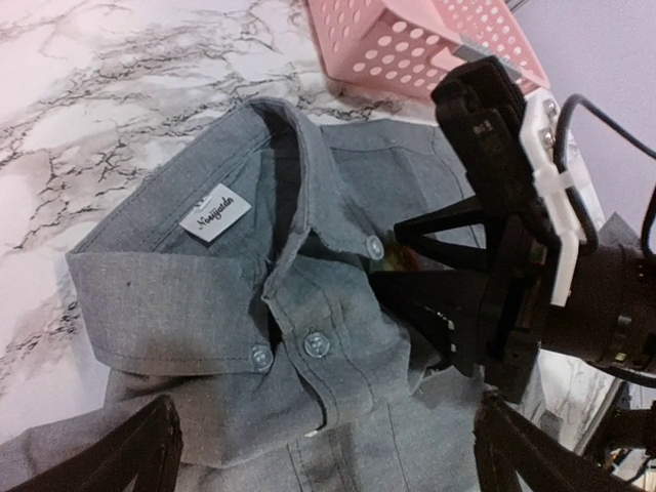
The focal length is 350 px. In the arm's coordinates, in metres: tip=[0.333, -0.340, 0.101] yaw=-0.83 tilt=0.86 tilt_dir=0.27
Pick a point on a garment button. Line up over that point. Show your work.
Garment button: at (318, 345)
Going straight down, the gripper lands at: (270, 398)
Gap right in the image: about 0.020 m
Gap up in the image: about 0.023 m
Image right, in the arm's axes = (cos(yaw), sin(yaw)) = (cos(-0.83), sin(-0.83)) = (0.675, -0.738)
Image up, in the arm's axes = (-sin(yaw), cos(yaw)) = (0.738, 0.675)
Move = gap right * image right + gap up * image up = 0.020 * (0.675, -0.738) + 0.023 * (0.738, 0.675) = (0.030, 0.001) m
Target = tip + move = (0.333, -0.340) + (0.030, 0.001) = (0.363, -0.339) m
Length of the move = sqrt(0.030^2 + 0.001^2) = 0.030 m
Lined up to begin with (within 0.02 m)? 0.030 >= 0.02, so no
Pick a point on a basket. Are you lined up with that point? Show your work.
Basket: at (400, 46)
Going straight down, the gripper lands at: (270, 398)
Gap right in the image: about 0.067 m
Gap up in the image: about 0.207 m
Image right, in the arm's axes = (cos(yaw), sin(yaw)) = (cos(-0.83), sin(-0.83)) = (0.675, -0.738)
Image up, in the arm's axes = (-sin(yaw), cos(yaw)) = (0.738, 0.675)
Move = gap right * image right + gap up * image up = 0.067 * (0.675, -0.738) + 0.207 * (0.738, 0.675) = (0.198, 0.090) m
Target = tip + move = (0.333, -0.340) + (0.198, 0.090) = (0.531, -0.250) m
Length of the move = sqrt(0.198^2 + 0.090^2) = 0.217 m
Lined up (within 0.02 m)? 0.217 >= 0.02, so no
